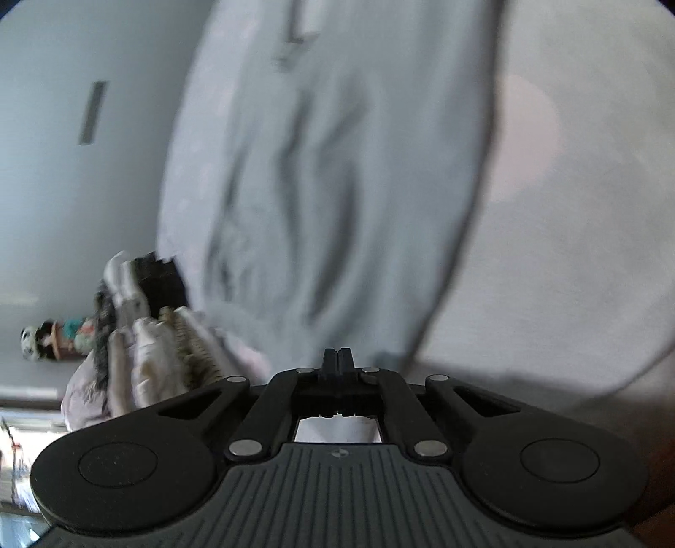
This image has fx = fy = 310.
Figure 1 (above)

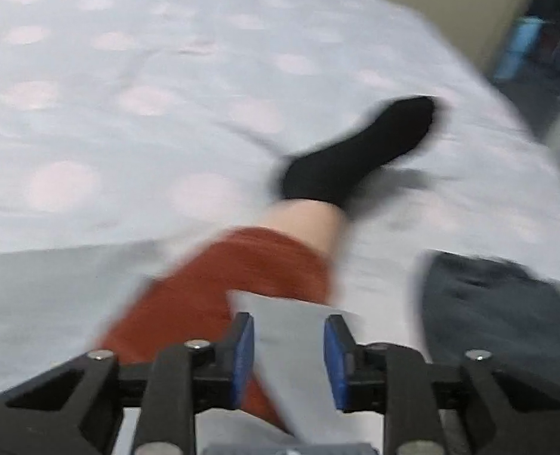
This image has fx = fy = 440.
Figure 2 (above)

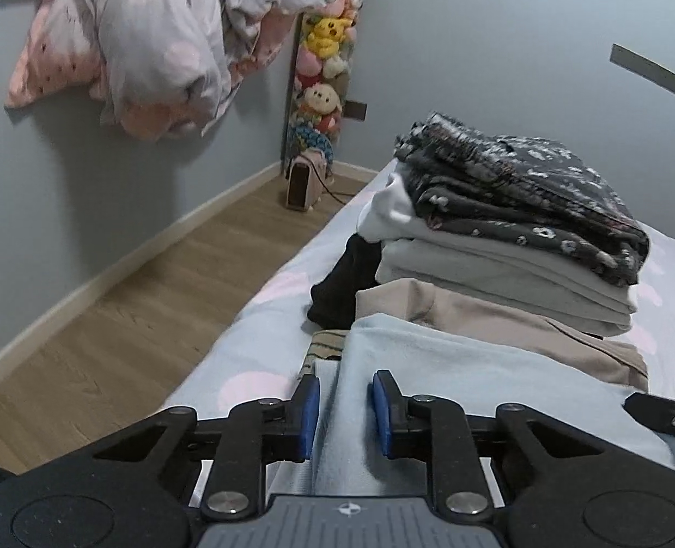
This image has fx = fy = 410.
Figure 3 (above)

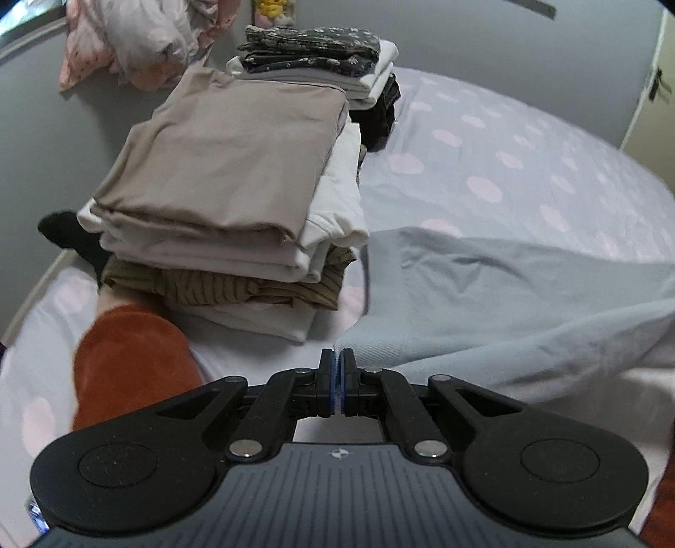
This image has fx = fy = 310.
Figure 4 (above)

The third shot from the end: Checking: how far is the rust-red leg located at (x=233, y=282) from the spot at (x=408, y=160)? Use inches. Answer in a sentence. The distance is about 15.3 in.
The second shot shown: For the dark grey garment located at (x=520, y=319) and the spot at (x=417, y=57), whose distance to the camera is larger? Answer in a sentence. The spot at (x=417, y=57) is further away.
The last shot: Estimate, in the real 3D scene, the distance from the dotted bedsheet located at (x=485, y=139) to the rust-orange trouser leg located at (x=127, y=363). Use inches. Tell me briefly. Around 30.6 in.
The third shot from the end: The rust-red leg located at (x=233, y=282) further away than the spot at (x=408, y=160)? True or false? false
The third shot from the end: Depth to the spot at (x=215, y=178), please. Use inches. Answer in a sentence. It's about 18.4 in away.
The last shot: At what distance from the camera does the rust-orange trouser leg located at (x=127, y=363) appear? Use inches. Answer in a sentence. The camera is 7.5 in from the rust-orange trouser leg located at (x=127, y=363).
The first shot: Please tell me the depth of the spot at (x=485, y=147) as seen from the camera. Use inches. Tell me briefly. Looks like 4.8 in.
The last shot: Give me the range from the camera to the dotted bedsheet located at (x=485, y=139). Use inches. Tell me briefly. 24.7 in.
